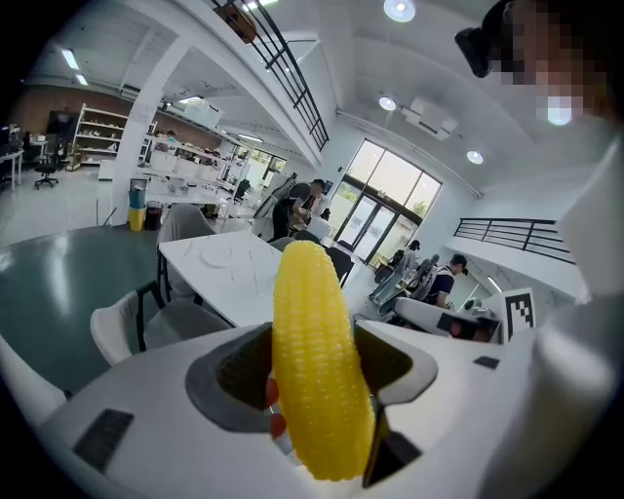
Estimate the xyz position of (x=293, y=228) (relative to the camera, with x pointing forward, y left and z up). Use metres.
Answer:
(2.166, 0.282, 0.331)

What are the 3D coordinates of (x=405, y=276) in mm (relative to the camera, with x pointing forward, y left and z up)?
(2745, -1908, -532)

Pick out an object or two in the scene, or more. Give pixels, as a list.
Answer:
- cob (315,363)

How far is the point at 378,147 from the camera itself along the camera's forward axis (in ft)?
15.641

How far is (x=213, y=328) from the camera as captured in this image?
24.50 inches

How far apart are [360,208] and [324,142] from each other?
2919mm

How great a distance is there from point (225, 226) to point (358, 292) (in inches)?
124.57

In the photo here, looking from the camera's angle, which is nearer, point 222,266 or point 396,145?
point 222,266

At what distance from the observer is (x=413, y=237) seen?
16.186ft

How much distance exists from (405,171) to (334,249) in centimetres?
530.3

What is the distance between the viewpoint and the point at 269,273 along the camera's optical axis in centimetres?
79.7

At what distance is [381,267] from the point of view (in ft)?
16.777

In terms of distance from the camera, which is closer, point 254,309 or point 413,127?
point 254,309

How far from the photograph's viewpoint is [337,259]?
6.239 feet

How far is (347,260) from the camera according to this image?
1875 millimetres

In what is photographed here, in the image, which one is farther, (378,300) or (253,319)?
(378,300)

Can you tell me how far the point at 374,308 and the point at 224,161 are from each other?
4.063 meters

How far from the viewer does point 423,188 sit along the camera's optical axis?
467.9cm
